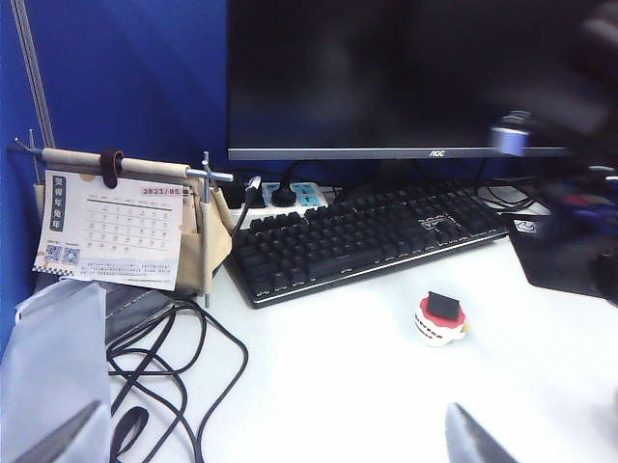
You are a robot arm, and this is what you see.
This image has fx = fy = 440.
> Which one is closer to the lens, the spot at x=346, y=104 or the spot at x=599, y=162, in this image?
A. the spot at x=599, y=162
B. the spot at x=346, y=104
A
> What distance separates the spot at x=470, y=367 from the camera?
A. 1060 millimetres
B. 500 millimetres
B
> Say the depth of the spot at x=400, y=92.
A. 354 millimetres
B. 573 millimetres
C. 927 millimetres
B
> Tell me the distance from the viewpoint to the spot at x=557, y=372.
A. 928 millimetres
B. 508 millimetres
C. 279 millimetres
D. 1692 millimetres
B
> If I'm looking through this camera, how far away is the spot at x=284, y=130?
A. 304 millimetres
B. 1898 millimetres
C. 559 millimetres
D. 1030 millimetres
C
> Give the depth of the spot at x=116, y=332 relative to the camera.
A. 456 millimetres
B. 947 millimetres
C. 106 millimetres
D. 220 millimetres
A
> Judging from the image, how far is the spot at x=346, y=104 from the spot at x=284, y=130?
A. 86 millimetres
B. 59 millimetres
A
